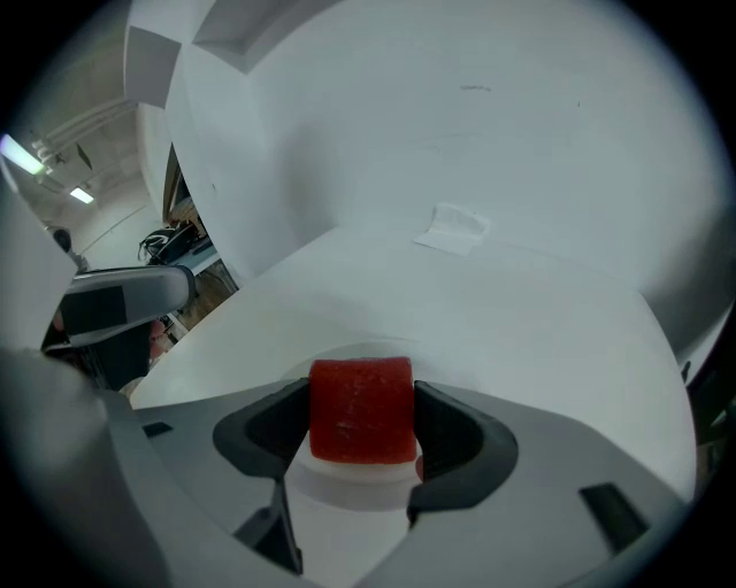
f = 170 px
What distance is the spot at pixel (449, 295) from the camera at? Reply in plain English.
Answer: Seen from the camera, the spot at pixel (449, 295) lies at a depth of 21.5 cm.
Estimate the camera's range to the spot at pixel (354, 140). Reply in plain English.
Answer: The camera sees the spot at pixel (354, 140) at a depth of 28.8 cm.
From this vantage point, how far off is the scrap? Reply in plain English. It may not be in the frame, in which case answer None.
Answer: Seen from the camera, the scrap lies at a depth of 31.4 cm.
